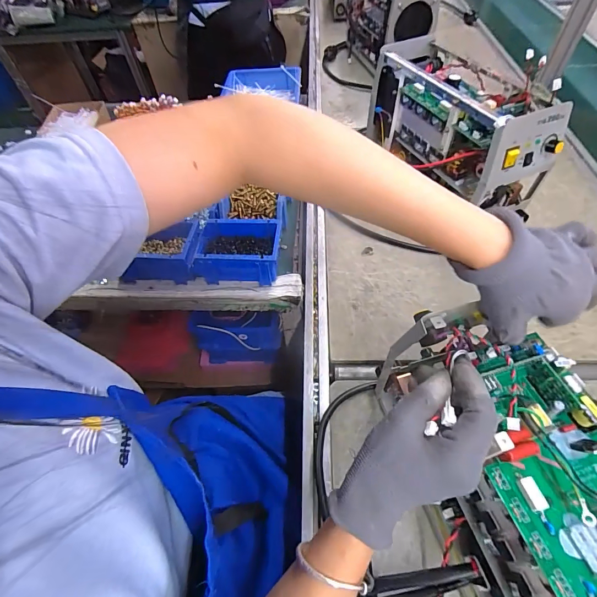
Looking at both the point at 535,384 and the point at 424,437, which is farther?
the point at 535,384

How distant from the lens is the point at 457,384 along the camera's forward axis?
0.878ft

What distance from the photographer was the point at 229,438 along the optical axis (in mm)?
521

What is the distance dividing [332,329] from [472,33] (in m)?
1.492

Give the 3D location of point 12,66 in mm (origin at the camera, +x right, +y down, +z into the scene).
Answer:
(-1528, -1239, 1823)

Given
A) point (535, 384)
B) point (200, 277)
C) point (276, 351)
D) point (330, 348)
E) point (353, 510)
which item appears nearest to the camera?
point (353, 510)

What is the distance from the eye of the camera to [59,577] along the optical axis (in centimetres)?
17.9

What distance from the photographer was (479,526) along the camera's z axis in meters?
0.328

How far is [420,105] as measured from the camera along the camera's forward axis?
0.637 m

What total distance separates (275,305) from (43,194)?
430mm

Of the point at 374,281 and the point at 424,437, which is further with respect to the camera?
the point at 374,281

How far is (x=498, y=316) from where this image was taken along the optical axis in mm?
275

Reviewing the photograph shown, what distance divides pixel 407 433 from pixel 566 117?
0.573 m

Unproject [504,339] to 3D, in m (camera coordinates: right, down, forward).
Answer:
(0.178, 0.036, 0.296)

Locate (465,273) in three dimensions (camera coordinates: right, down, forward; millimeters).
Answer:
(129, -19, 264)

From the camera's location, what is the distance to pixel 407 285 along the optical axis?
0.628 meters

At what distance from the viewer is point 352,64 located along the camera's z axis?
1223 millimetres

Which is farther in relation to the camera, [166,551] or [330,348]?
[330,348]

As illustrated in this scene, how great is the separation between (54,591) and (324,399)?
384 millimetres

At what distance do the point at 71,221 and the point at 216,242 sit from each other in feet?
1.380

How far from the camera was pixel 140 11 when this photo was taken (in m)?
1.597

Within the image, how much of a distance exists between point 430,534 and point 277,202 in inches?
21.82

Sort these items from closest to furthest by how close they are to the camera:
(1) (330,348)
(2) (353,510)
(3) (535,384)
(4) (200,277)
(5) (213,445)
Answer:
(2) (353,510) < (3) (535,384) < (5) (213,445) < (1) (330,348) < (4) (200,277)
